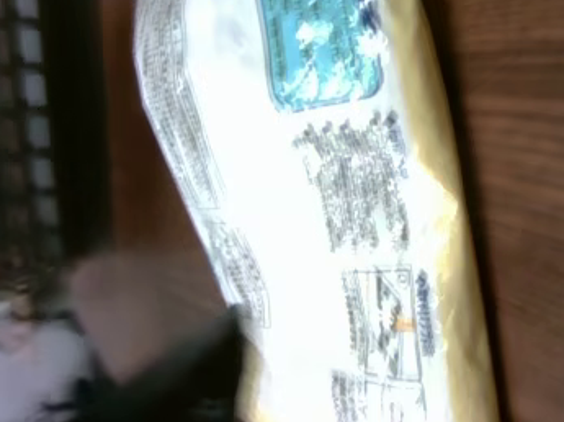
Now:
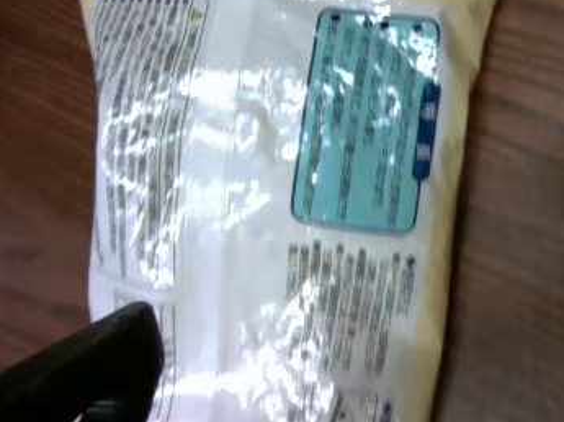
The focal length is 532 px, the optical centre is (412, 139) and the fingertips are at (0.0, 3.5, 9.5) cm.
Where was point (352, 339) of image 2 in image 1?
[371, 216]
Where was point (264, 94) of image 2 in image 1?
[229, 8]
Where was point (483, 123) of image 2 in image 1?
out of view
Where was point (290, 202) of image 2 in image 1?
[272, 97]
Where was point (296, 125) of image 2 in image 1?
[255, 23]
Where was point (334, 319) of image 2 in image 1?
[349, 201]
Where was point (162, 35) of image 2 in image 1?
[163, 0]
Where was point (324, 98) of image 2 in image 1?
out of view
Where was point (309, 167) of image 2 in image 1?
[277, 60]
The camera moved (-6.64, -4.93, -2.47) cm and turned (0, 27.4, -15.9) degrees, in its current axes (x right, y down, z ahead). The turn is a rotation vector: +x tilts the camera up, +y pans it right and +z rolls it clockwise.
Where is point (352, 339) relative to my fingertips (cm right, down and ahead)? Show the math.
In image 1: (371, 216)
Lens distortion: small
Corrected for the turn = (371, 216) rotated by (0, -27.4, 15.9) degrees = (60, 173)
Shift in x = 60 - 352 = -292 px
Pixels from centre = 60 - 412 = -352 px
Depth = (focal length * move right - pixels from centre * move ahead) / shift = (532 * (-6.64) - (-352) * (-2.47)) / (-292) = (-3532.48 - 869.44) / (-292) = -4401.92 / (-292) = 15.1 cm
Right of the camera = (x - centre x) * depth / focal length = (352 - 412) * 15.1 / 532 = -1.7 cm
Down from the camera = (y - centre y) * depth / focal length = (339 - 139) * 15.1 / 532 = 5.7 cm
Offset = (right, down, depth) - fingertips = (-1.7, 5.7, 15.1) - (0.0, 3.5, 9.5) = (-1.7, 2.2, 5.6) cm
Between the fingers? no
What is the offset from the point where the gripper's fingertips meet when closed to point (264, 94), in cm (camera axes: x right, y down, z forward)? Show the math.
In image 1: (229, 8)
Lens distortion: small
Corrected for the turn = (229, 8) rotated by (0, -27.4, 15.9) degrees = (-73, -140)
Shift in x = -73 - 264 = -337 px
Pixels from centre = -73 - 412 = -485 px
Depth = (focal length * move right - pixels from centre * move ahead) / shift = (532 * (-6.64) - (-485) * (-2.47)) / (-337) = (-3532.48 - 1197.95) / (-337) = -4730.43 / (-337) = 14.0 cm
Right of the camera = (x - centre x) * depth / focal length = (264 - 412) * 14.0 / 532 = -3.9 cm
Down from the camera = (y - centre y) * depth / focal length = (94 - 139) * 14.0 / 532 = -1.2 cm
Offset = (right, down, depth) - fingertips = (-3.9, -1.2, 14.0) - (0.0, 3.5, 9.5) = (-3.9, -4.7, 4.5) cm
Between the fingers? no
